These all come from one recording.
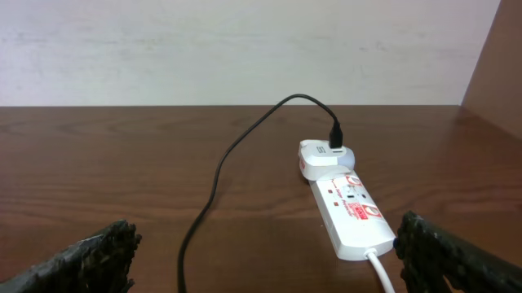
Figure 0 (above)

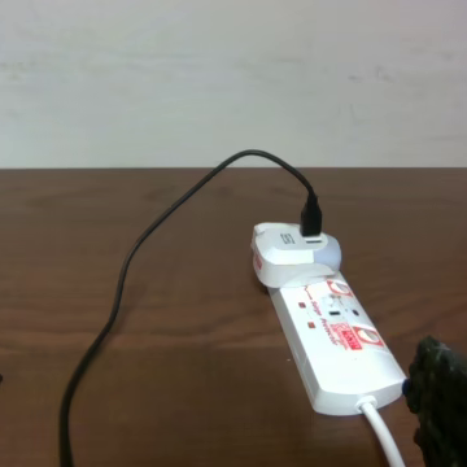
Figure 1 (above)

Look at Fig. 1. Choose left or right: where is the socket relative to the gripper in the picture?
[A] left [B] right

[B] right

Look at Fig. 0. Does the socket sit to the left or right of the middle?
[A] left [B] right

[B] right

